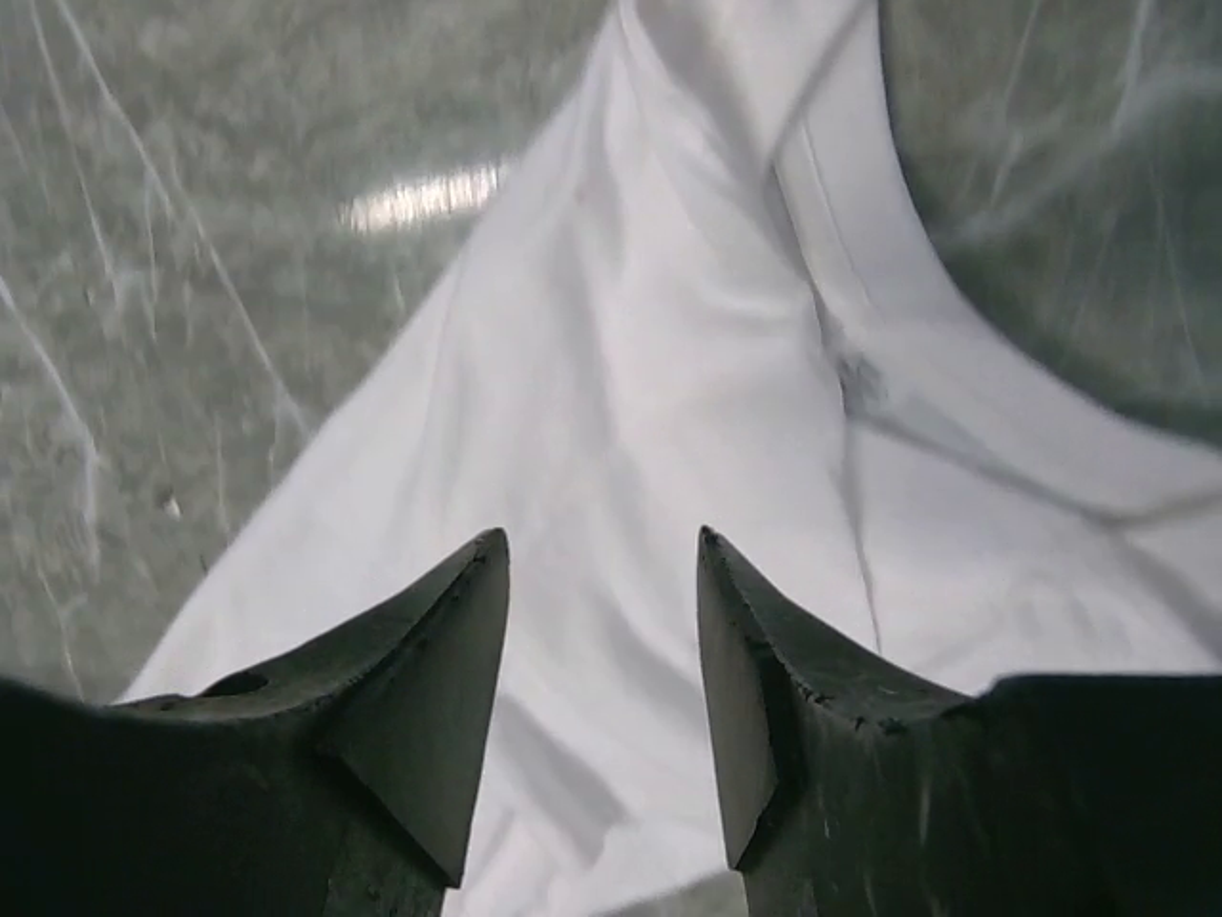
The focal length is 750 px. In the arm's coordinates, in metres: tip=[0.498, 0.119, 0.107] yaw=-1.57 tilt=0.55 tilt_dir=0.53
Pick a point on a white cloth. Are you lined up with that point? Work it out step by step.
White cloth: at (613, 381)
Going straight down, the gripper lands at: (701, 401)
Offset right in the image ≈ -0.028 m
Offset up in the image ≈ 0.004 m
Image right, in the arm's axes = (cos(yaw), sin(yaw)) = (cos(-1.57), sin(-1.57)) = (0.001, -1.000)
Image up, in the arm's axes = (-sin(yaw), cos(yaw)) = (1.000, 0.001)
Move = offset right · image right + offset up · image up = -0.028 · (0.001, -1.000) + 0.004 · (1.000, 0.001) = (0.004, 0.028) m
Target = tip + move = (0.498, 0.119) + (0.004, 0.028) = (0.502, 0.147) m
Length of the move = √(0.004² + 0.028²) = 0.028 m
Lined up (within 0.02 m)? 0.028 ≥ 0.02, so no
